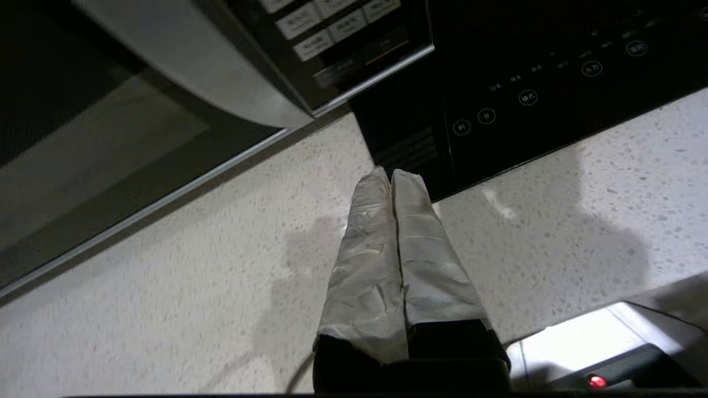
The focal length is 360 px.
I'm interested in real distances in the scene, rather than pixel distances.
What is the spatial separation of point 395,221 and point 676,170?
0.23m

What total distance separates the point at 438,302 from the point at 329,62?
0.21m

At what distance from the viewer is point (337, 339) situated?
75 millimetres

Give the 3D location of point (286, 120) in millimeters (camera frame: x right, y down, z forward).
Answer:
(-51, -60, 263)

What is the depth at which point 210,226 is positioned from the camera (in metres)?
0.32

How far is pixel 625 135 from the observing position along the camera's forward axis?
9.47 inches

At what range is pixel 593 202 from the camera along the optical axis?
238 millimetres

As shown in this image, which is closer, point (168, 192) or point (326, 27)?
point (326, 27)

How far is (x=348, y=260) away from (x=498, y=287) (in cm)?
18.2

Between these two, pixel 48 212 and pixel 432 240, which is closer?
pixel 432 240

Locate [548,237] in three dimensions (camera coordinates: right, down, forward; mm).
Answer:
(128, 23, 241)

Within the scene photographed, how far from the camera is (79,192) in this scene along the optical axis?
27.5 cm

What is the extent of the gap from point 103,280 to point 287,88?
25.4 cm

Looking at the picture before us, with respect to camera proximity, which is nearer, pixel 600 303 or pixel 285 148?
pixel 600 303

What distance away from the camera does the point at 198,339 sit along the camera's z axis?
0.29 meters

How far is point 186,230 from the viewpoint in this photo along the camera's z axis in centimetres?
32.1

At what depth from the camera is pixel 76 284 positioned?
338mm
